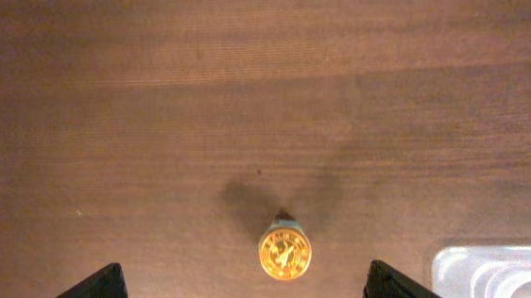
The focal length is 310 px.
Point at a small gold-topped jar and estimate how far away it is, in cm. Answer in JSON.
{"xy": [286, 256], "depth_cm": 23.1}
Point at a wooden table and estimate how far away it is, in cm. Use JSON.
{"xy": [135, 113], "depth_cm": 31.8}
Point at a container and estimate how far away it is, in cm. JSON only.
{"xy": [488, 278], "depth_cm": 25.9}
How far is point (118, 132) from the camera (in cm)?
32.0
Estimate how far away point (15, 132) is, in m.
0.337
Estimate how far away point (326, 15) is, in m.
0.293
